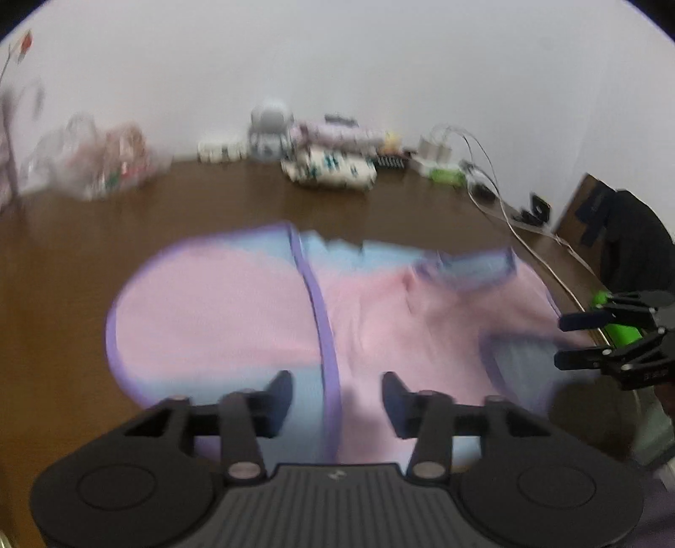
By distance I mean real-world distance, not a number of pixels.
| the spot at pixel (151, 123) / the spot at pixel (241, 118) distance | 0.20 m |
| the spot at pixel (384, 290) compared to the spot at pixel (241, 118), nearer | the spot at pixel (384, 290) |
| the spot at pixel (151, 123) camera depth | 0.49 m |
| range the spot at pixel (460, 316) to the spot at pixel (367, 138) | 0.34 m |
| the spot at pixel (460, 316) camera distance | 0.30 m |
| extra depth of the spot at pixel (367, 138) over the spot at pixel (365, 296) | 0.16 m |
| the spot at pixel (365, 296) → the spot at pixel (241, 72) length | 0.56 m |
